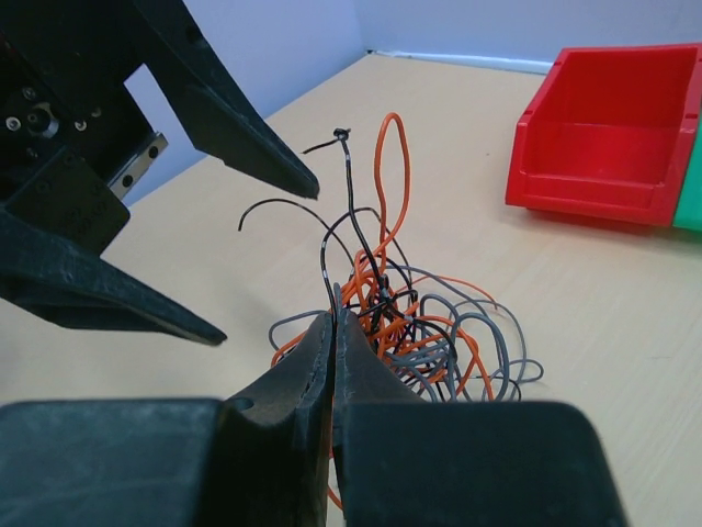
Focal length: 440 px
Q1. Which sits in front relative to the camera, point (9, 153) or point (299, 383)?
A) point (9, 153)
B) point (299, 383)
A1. B

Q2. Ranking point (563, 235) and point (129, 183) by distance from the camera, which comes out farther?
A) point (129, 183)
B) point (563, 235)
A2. B

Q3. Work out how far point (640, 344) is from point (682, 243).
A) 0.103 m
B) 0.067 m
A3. A

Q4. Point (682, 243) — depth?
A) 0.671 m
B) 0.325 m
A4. B

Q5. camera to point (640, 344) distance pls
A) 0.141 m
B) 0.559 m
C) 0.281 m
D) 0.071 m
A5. C

